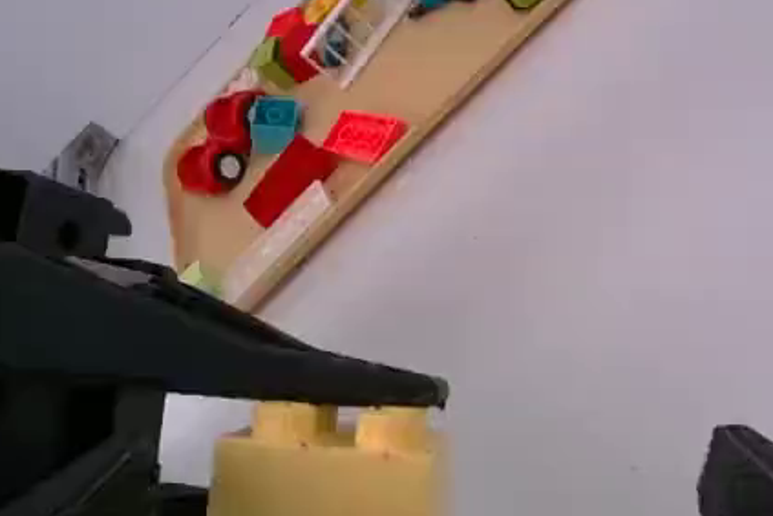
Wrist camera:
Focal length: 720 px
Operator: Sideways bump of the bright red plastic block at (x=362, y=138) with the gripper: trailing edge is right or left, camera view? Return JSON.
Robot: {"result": "right"}
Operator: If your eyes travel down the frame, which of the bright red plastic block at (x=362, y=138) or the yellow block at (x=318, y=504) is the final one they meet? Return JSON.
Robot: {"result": "the yellow block"}
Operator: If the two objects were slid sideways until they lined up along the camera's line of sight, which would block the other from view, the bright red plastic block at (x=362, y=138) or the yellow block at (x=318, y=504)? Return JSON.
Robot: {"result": "the yellow block"}
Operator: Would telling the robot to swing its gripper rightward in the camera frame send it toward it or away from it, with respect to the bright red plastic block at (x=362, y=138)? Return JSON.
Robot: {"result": "away from it"}
